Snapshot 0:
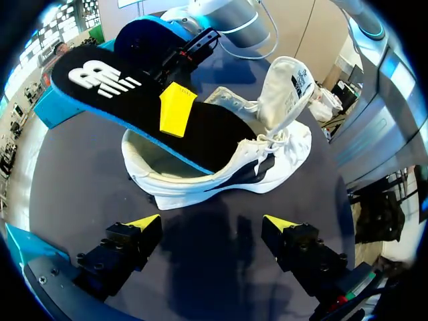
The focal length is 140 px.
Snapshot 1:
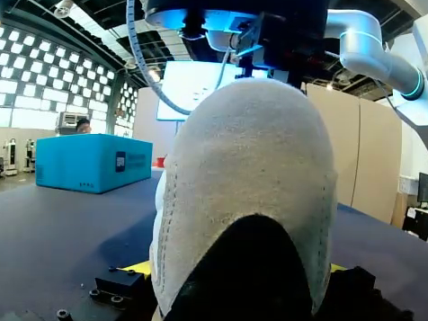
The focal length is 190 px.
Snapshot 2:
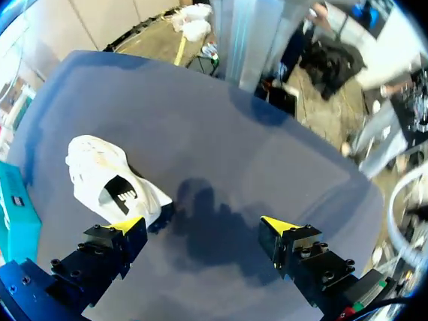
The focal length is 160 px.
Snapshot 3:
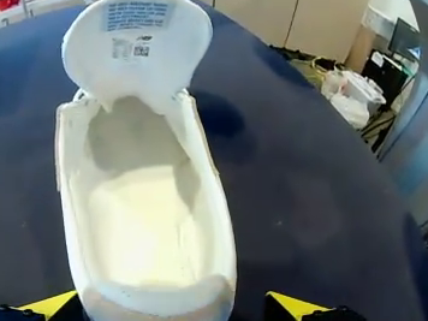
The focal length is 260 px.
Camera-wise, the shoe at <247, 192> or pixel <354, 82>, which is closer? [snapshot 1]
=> The shoe at <247, 192> is closest.
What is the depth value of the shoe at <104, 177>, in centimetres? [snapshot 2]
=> 20.0 cm from the camera.
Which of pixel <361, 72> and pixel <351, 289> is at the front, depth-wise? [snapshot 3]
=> That would be pixel <351, 289>.
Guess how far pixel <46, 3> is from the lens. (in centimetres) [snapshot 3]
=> It's about 116.5 cm away.
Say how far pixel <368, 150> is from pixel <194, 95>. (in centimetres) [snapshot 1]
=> 224.1 cm
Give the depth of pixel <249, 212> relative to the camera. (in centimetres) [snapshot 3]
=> I'd estimate 23.0 cm.
